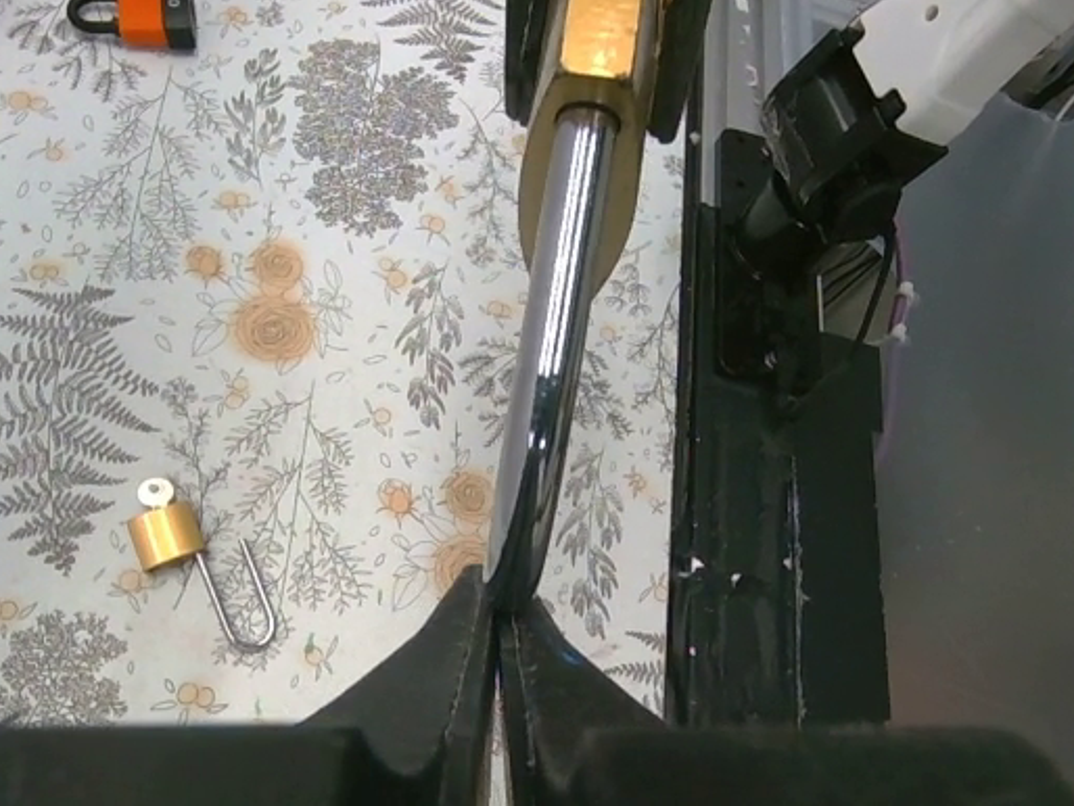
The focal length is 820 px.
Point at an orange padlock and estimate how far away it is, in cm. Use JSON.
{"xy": [166, 19], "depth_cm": 48.1}
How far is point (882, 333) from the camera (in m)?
0.541
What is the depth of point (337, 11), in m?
0.539
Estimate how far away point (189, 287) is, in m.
0.445
